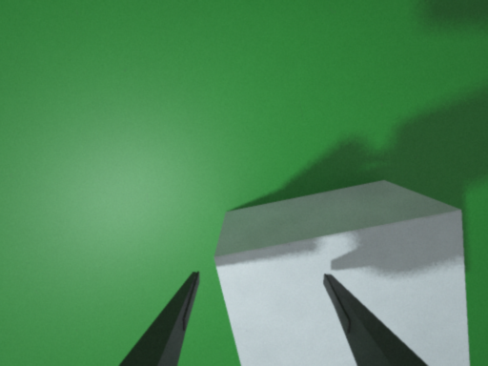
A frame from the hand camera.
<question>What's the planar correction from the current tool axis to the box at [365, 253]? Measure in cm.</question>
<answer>right by 5.9; up by 0.9</answer>
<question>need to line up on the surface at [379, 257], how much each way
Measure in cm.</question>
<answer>right by 6.7; up by 0.6</answer>
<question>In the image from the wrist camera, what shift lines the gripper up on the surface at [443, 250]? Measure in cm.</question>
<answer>right by 10.2; up by 1.1</answer>
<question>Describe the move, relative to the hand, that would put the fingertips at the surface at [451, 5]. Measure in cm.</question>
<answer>right by 14.5; up by 16.6; forward by 9.8</answer>
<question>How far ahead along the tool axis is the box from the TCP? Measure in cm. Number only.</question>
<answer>1.0</answer>
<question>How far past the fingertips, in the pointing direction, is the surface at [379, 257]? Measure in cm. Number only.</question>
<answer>1.0</answer>
